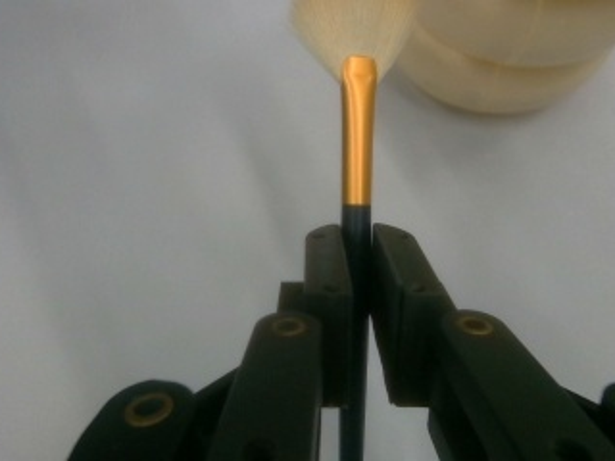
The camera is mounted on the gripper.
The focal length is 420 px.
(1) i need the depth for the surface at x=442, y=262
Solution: 6.9in
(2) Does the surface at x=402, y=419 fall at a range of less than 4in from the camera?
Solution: no
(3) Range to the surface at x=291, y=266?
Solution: 7.0in
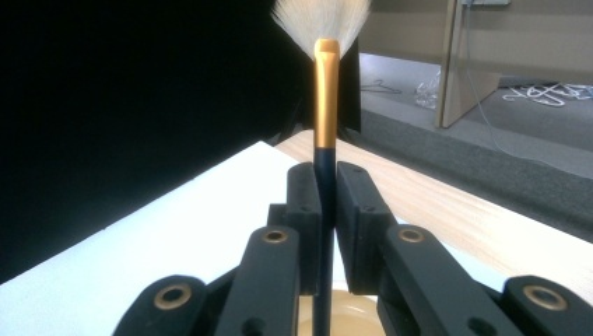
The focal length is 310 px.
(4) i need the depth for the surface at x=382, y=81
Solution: 89.5in
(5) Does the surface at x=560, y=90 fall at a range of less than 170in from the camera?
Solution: yes
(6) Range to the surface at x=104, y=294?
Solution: 11.8in
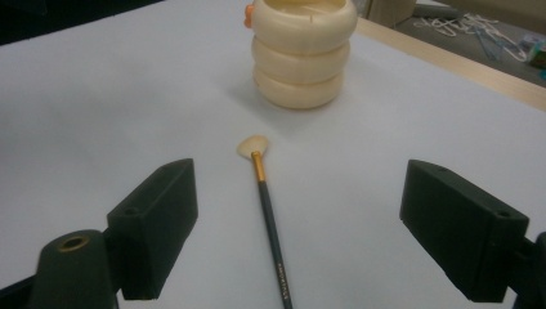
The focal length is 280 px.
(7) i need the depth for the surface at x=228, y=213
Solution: 9.0in
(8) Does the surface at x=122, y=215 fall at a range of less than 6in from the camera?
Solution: yes
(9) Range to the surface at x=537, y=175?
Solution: 10.2in
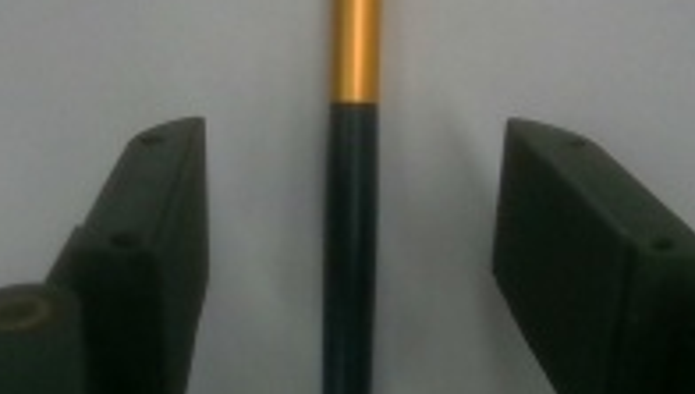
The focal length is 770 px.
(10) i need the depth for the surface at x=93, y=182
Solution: 4.9in
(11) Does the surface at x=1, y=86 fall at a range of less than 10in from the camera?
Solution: yes
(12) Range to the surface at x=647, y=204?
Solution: 3.2in
